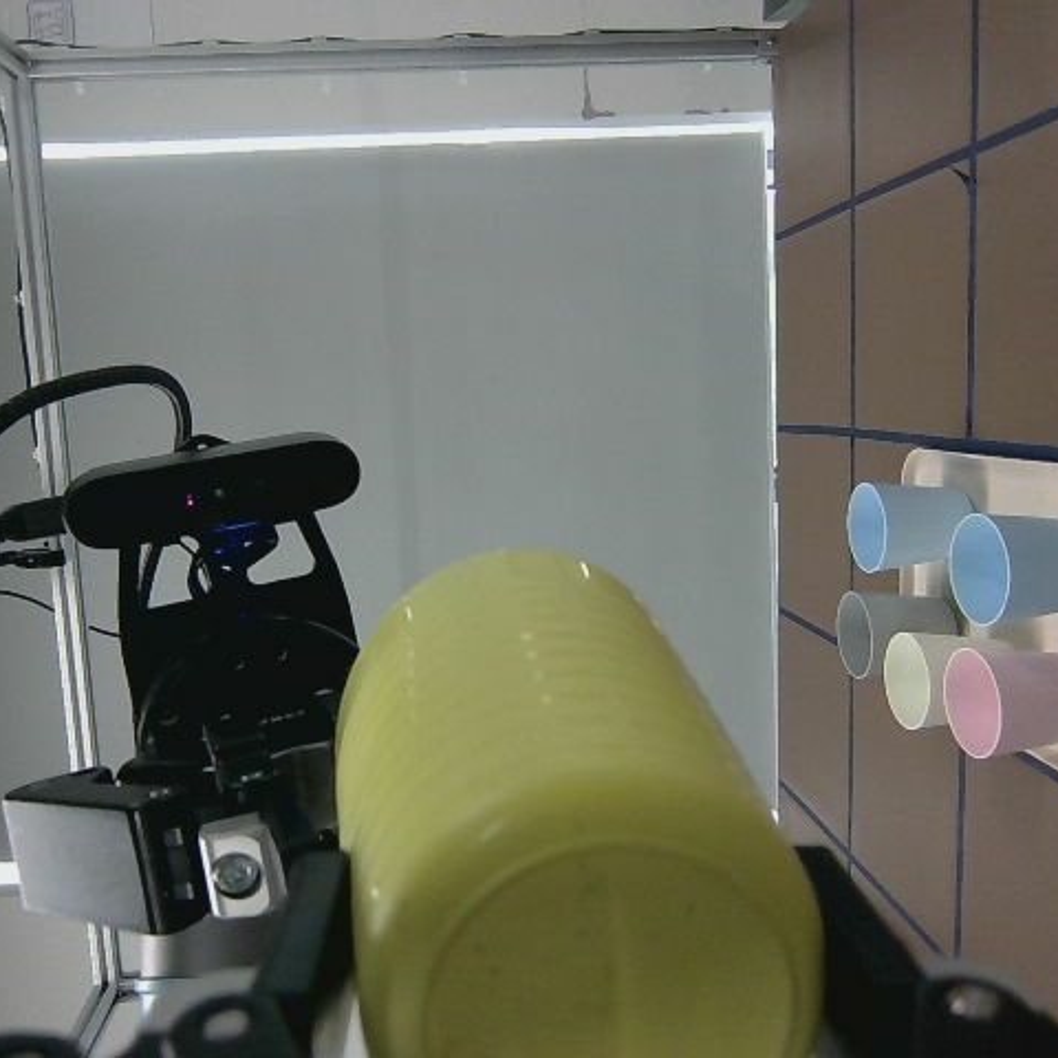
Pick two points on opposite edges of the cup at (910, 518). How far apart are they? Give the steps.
Actual span ≈ 6.4 cm
Opposite edges: (910, 486), (910, 563)
Span in pixels = 563 - 486 = 77 px
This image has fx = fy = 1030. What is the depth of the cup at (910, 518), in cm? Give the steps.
Depth = focal length × actual span / span in pixels = 1030 × 6.4 / 77 = 85.6 cm
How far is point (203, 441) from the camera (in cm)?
31.7
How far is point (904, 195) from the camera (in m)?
0.944
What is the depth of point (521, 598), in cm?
17.7
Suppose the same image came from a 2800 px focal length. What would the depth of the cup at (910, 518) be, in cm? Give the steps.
Depth = focal length × actual span / span in pixels = 2800 × 6.4 / 77 = 232.7 cm
